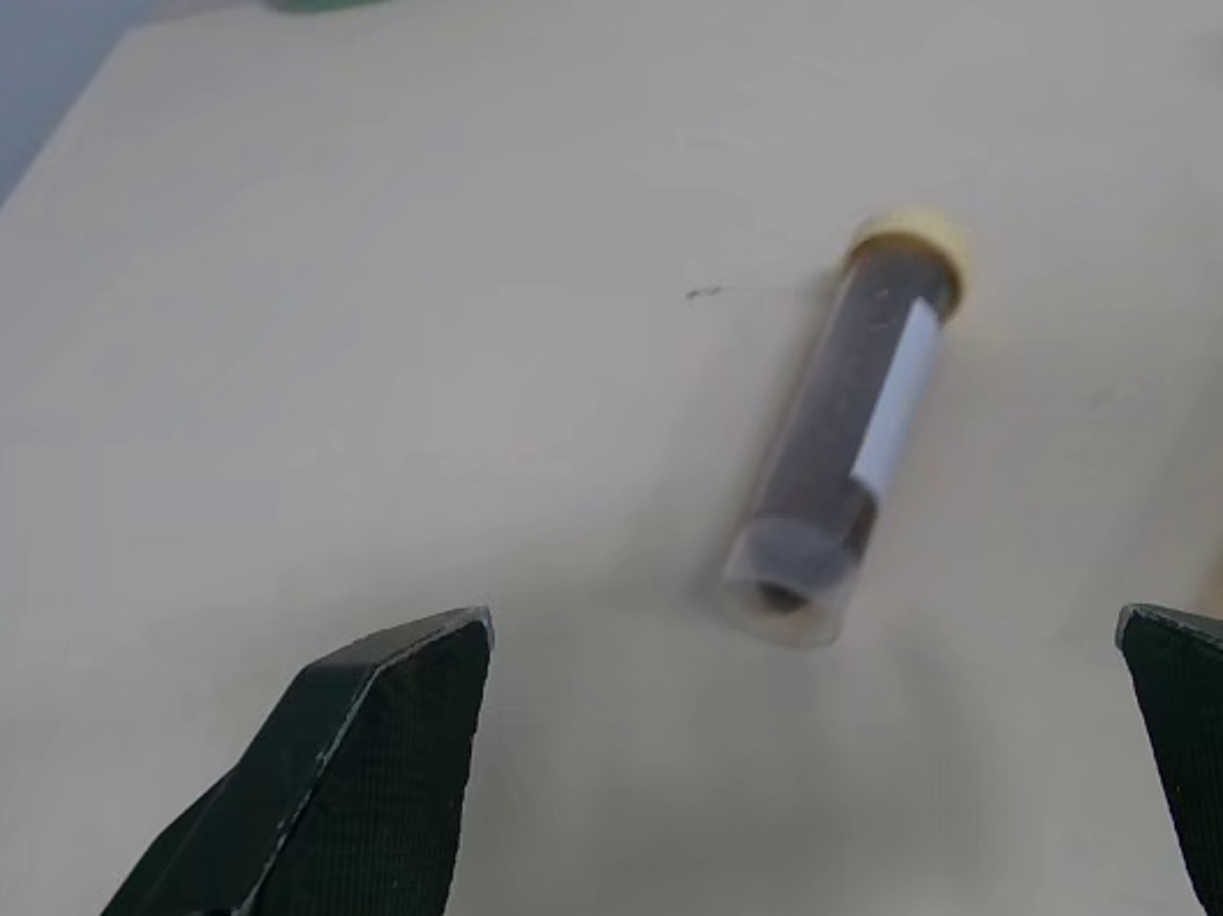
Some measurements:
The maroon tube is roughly 3 cm across.
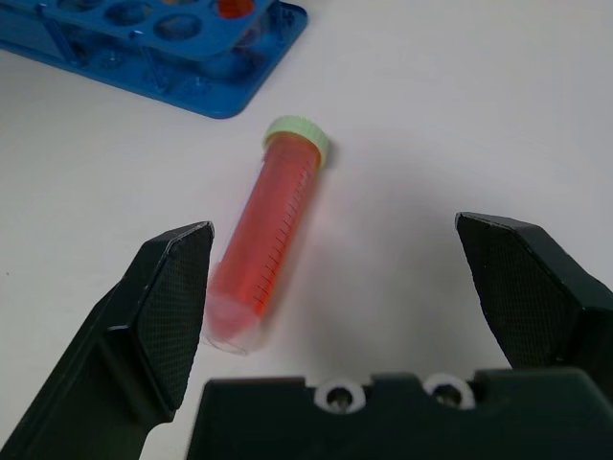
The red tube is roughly 3 cm across.
